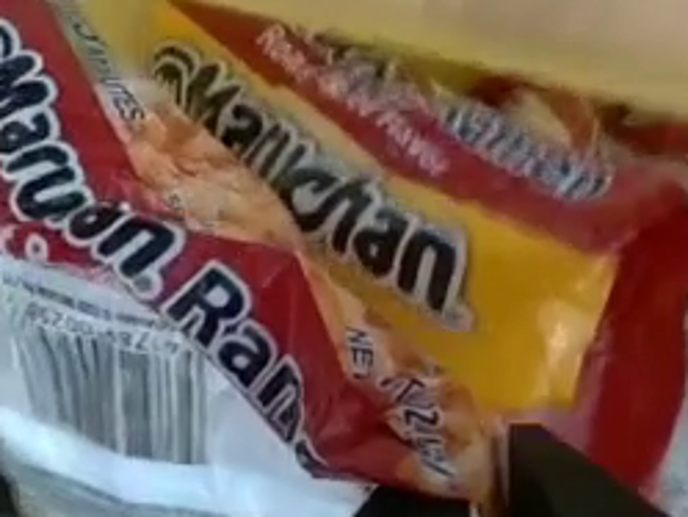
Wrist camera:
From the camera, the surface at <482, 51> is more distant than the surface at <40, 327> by 3.5 in.
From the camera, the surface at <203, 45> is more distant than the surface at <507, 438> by 1.9 in.
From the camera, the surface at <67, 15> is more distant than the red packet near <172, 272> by 0.9 in.
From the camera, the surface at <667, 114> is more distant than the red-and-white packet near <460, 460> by 3.1 in.
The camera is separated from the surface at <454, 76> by 6.7 in.
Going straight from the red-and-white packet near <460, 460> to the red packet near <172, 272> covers 1.4 in.
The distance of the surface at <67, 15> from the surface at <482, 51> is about 3.9 in.
